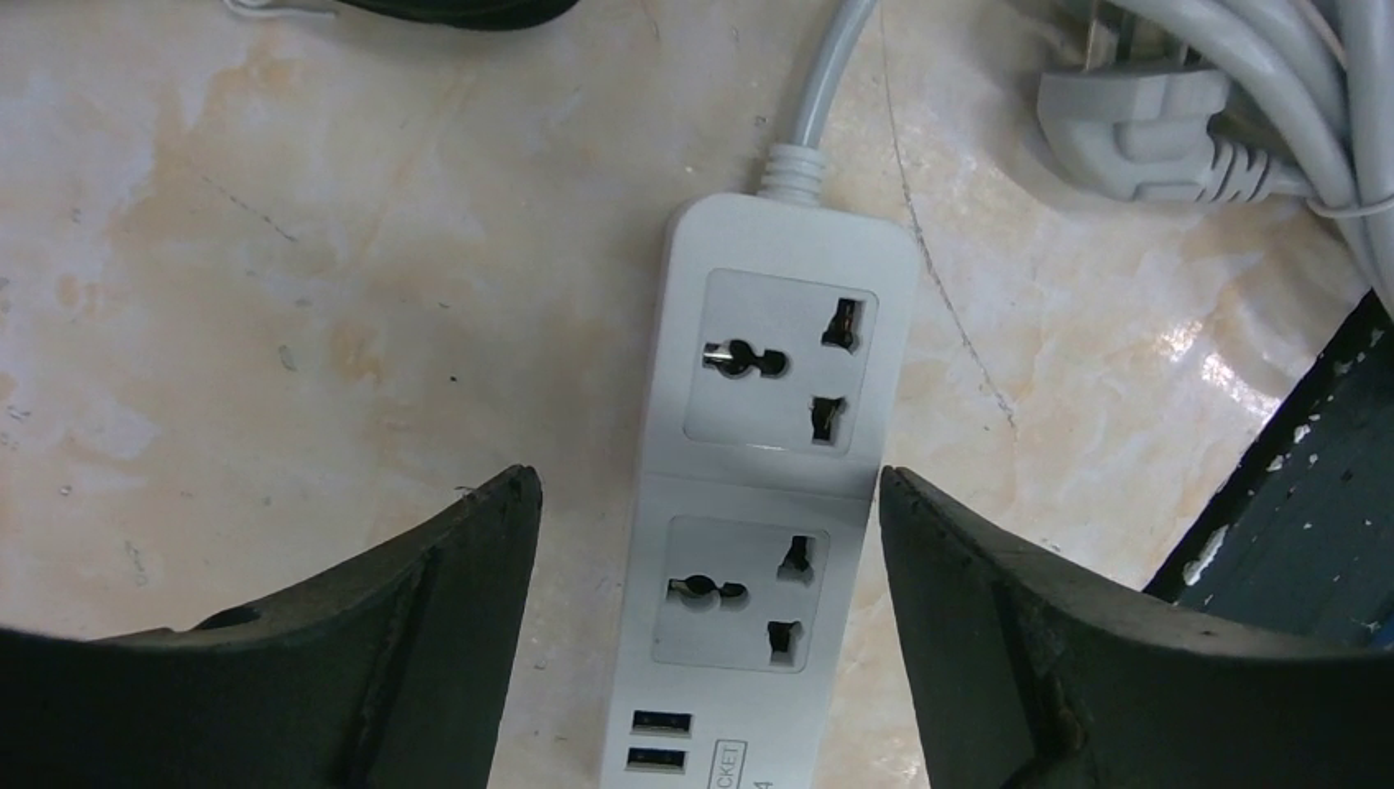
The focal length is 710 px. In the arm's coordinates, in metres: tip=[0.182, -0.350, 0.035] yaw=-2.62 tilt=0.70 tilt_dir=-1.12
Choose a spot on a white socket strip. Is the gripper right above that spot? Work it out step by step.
White socket strip: pixel (791, 278)
Going straight down, the gripper lands at: (708, 486)
Offset right in the image ≈ 0.015 m
Offset up in the image ≈ 0.043 m
Image right, in the arm's axes = (cos(yaw), sin(yaw)) = (cos(-2.62), sin(-2.62)) = (-0.867, -0.498)
Image up, in the arm's axes = (-sin(yaw), cos(yaw)) = (0.498, -0.867)
Move = offset right × image right + offset up × image up = 0.015 × (-0.867, -0.498) + 0.043 × (0.498, -0.867) = (0.008, -0.045) m
New position = tip + move = (0.182, -0.350) + (0.008, -0.045) = (0.190, -0.395) m
Length of the move = √(0.008² + (-0.045)²) = 0.046 m
Lined up (within 0.02 m)? 0.046 ≥ 0.02, so no
